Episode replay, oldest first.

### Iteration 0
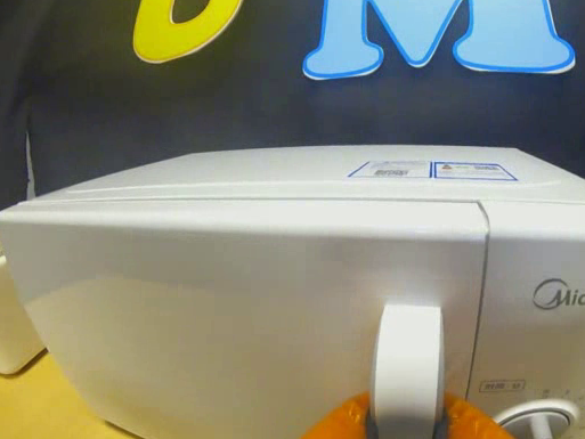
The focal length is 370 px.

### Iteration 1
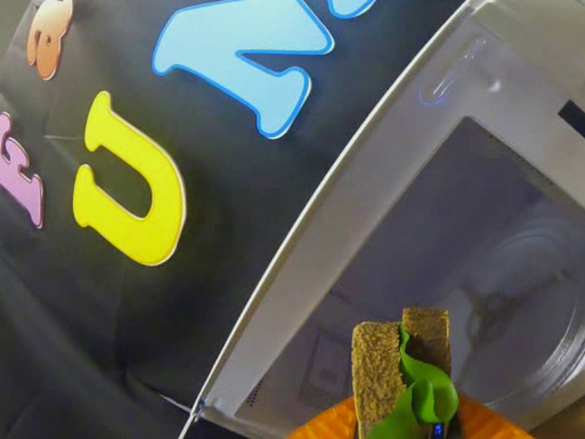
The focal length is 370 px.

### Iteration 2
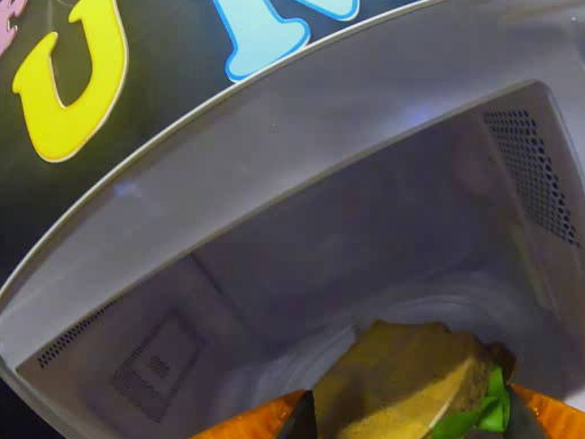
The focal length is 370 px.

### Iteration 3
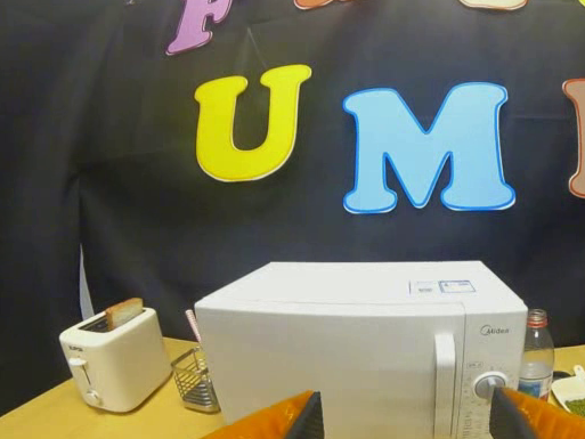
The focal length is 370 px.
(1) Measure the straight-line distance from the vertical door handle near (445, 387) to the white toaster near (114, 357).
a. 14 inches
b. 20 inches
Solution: b
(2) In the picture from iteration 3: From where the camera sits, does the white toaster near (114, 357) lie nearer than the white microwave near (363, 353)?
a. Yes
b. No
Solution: b
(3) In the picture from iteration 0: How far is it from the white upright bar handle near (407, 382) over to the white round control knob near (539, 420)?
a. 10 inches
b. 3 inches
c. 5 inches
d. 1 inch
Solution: b
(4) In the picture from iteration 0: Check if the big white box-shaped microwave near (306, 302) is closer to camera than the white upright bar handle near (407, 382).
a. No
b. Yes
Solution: a
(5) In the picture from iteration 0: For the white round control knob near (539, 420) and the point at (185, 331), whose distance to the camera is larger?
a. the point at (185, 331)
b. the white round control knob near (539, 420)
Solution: a
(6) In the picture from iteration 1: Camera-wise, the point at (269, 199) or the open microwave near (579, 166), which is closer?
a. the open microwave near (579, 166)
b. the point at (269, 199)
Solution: a
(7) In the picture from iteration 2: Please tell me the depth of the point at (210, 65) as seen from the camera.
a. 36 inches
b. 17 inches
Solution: b
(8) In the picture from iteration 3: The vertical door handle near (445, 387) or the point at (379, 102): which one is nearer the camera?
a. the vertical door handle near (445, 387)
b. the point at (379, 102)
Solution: a
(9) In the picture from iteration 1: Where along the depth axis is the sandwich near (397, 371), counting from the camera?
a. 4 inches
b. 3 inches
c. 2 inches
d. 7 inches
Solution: a
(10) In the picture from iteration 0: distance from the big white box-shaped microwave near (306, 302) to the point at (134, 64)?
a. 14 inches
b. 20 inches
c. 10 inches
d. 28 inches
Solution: d
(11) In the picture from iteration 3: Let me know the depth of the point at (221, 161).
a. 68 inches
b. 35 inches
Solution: b
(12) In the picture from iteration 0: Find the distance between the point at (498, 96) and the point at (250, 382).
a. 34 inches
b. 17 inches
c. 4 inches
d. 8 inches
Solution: b
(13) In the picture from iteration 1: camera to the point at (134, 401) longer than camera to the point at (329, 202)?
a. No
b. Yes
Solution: b
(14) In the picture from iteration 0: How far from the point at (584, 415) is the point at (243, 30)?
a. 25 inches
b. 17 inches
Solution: a
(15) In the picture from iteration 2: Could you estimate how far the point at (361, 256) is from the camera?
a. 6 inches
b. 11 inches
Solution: b
